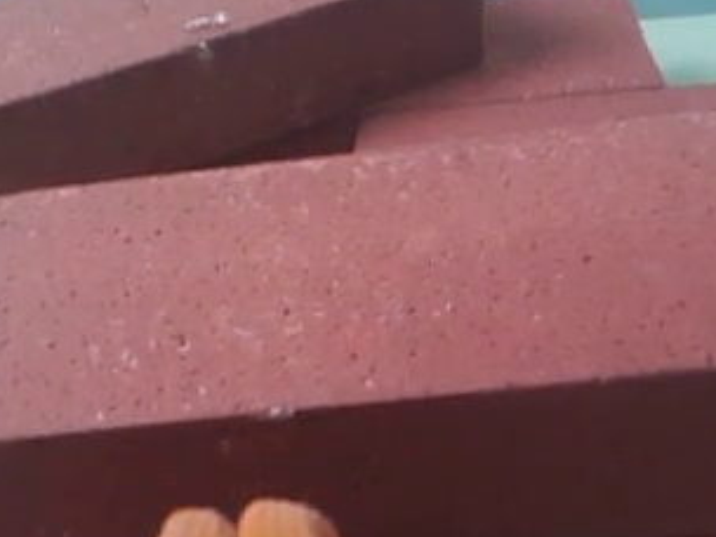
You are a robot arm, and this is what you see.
Query: Is the surface at (38, 509) less than 0.2 m away from where the picture was taken? Write 1 for yes and 0 for no.
Result: 0
Query: Checking: how far is the surface at (215, 500) from my camera right now? No need to be exact.
Result: Roughly 0.27 m
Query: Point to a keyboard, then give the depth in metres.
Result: Keyboard not visible
Query: depth of the top brick near (441, 312)
No need to be exact.
Result: Roughly 0.28 m
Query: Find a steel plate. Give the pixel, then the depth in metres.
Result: No steel plate visible
